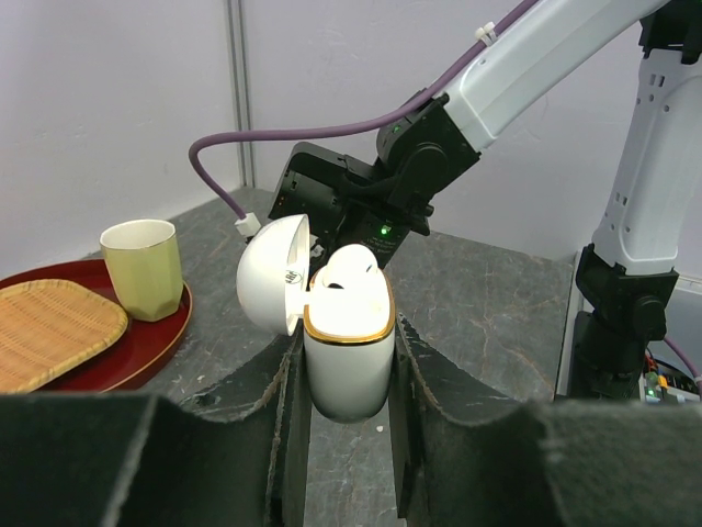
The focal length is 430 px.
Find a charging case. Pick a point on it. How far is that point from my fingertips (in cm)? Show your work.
Where the fingertips would meet: at (352, 319), depth ≈ 14.9 cm
Charging case: at (344, 310), depth ≈ 10.5 cm
Forward = object depth - fingertip depth = 10.5 - 14.9 = -4.4 cm
Right of the fingertips ≈ -0.1 cm
Down from the fingertips ≈ -0.8 cm
Straight-line distance = sqrt(forward^2 + right^2 + down^2) = sqrt((-4.4)^2 + (-0.1)^2 + (-0.8)^2) = 4.5 cm
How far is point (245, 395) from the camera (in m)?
0.08
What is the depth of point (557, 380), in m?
0.49
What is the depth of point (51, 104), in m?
0.61
